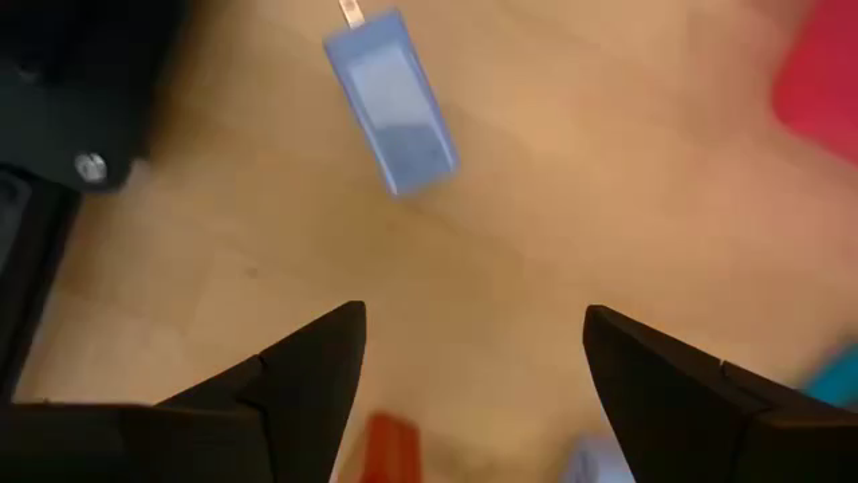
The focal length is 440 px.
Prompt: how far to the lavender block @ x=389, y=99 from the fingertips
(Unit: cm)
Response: I'd put it at 7.5 centimetres.

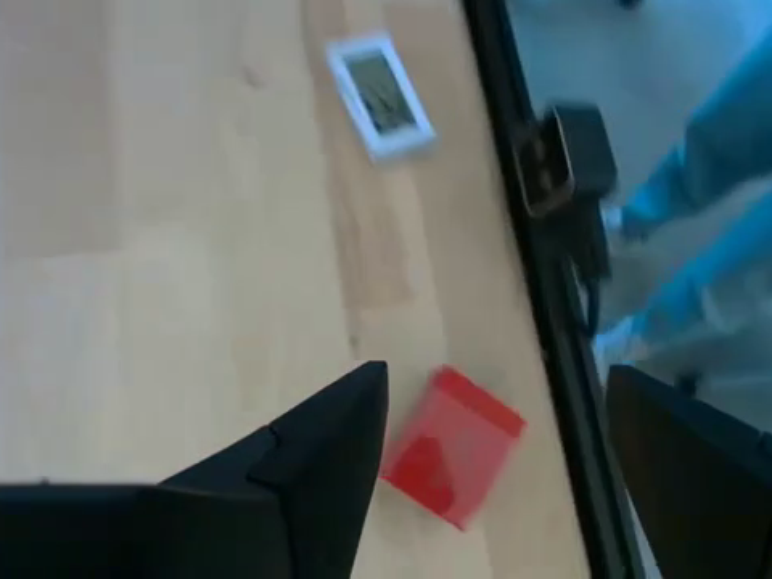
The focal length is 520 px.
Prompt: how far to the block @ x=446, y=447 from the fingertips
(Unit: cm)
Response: I'd put it at 11.9 centimetres.

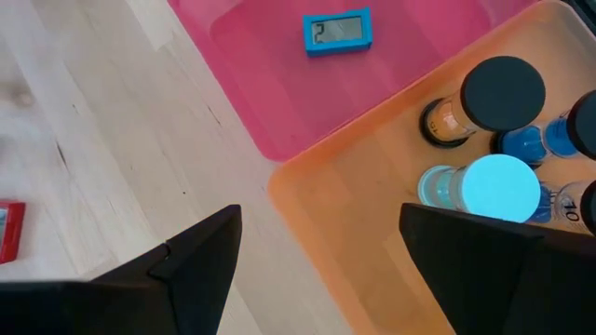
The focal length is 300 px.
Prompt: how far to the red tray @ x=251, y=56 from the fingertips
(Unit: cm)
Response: I'd put it at 24.3 centimetres.

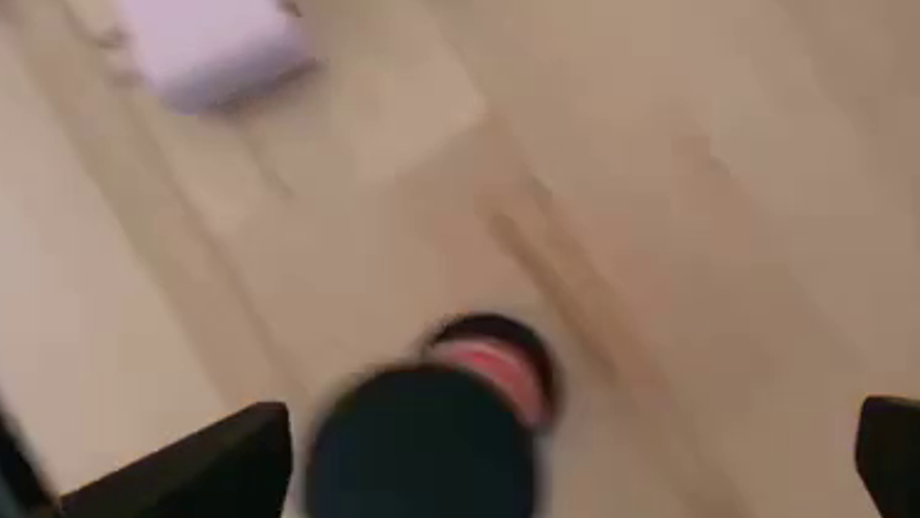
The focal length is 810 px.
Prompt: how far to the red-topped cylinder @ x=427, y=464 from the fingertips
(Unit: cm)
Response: I'd put it at 4.3 centimetres.

